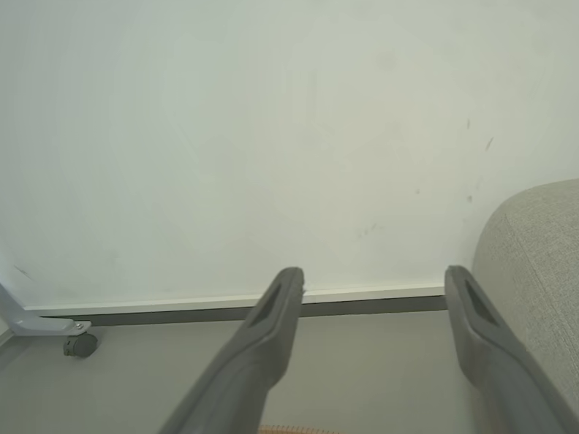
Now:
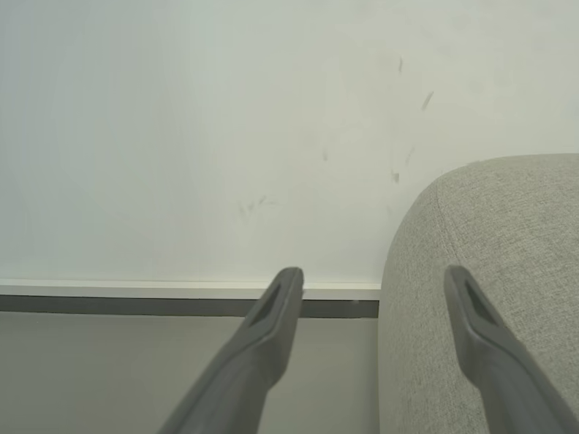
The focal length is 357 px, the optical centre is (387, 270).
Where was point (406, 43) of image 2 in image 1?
[472, 110]
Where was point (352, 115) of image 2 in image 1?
[436, 161]
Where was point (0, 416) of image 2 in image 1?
hidden
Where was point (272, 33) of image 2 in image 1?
[382, 118]
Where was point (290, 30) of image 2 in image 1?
[394, 114]
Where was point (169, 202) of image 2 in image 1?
[312, 234]
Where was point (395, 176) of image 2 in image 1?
[470, 198]
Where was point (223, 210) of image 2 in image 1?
[348, 236]
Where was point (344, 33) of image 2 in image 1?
[429, 110]
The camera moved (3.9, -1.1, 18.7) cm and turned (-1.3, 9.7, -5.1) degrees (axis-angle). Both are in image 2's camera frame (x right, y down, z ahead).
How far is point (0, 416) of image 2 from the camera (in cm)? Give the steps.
Match in image 1: hidden, so can't triangulate
Depth by eye ≈ 42.7 cm
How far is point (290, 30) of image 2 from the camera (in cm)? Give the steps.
Match in image 1: (394, 114)
Lens distortion: too large to triangulate
Depth by eye ≈ 36.3 cm
